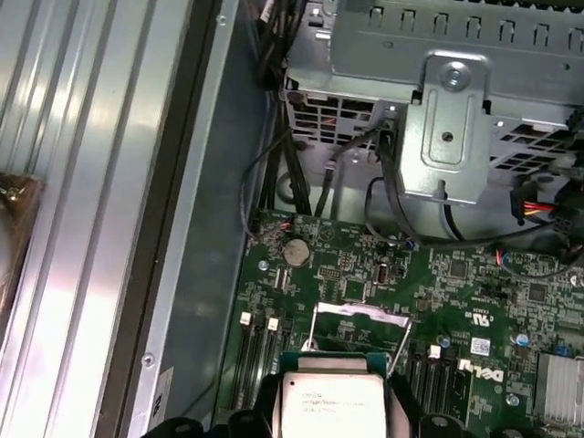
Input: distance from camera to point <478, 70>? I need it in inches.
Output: Roughly 8.0 inches.
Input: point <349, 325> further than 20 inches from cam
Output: No.
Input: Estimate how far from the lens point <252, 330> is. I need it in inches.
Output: Roughly 10.7 inches.
